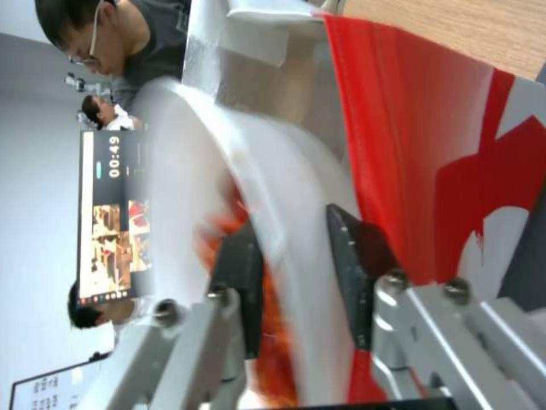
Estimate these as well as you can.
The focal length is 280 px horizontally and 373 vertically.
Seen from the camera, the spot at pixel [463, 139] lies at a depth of 7.3 in.
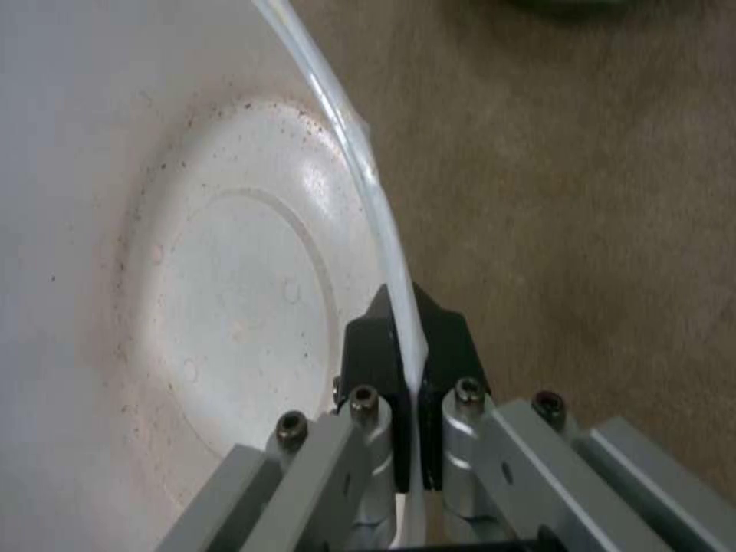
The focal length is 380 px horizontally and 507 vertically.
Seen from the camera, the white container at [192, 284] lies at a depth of 8.2 in.
